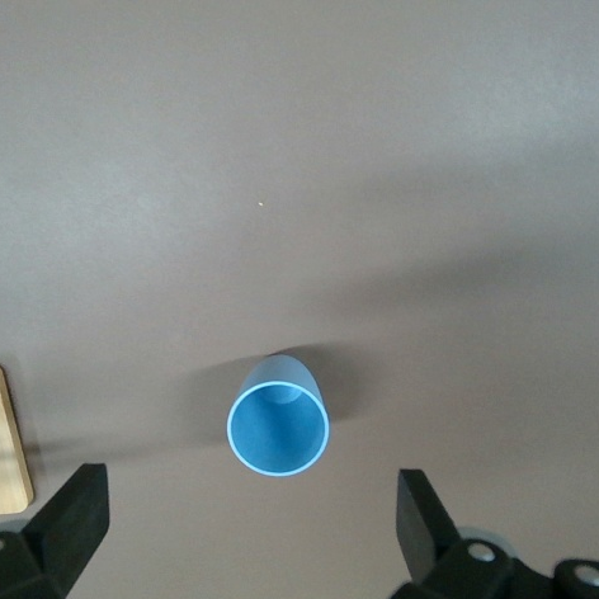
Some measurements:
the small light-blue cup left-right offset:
4 mm right
